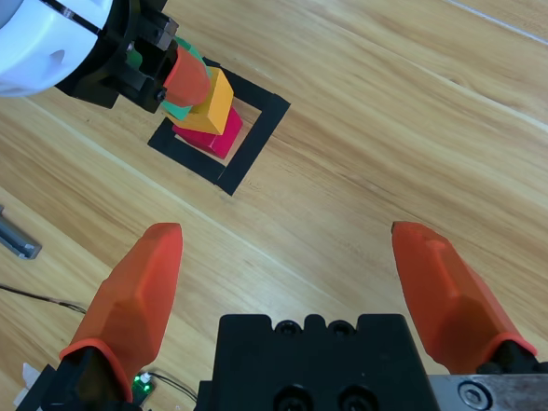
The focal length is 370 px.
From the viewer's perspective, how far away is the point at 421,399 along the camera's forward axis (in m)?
0.064

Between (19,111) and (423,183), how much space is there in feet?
1.358

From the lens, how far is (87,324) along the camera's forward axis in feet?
0.291

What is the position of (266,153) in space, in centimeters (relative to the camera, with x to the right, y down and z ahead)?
(-0.7, -4.8, 33.9)

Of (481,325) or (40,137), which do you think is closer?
(481,325)

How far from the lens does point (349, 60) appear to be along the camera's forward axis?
0.341 metres

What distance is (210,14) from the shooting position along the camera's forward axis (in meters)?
0.370

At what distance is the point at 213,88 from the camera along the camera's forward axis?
26.5 cm

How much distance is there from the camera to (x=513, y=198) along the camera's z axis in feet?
0.992

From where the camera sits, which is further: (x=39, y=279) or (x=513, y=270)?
(x=39, y=279)

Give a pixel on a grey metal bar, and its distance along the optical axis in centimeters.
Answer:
(8, 231), 35.2 centimeters

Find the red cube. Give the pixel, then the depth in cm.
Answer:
(212, 139), 30.9 cm

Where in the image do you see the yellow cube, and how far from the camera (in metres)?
(212, 101), 0.266 metres

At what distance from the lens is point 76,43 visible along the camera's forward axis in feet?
0.412

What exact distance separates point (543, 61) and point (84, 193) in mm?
437

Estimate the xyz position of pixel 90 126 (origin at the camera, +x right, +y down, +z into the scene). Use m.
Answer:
(-0.186, -0.080, 0.370)

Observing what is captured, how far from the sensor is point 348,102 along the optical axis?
33.5 cm

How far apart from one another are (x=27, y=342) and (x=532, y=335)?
1.472 feet

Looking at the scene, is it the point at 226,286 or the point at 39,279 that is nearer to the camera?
the point at 226,286

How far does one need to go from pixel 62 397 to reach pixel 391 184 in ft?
0.958
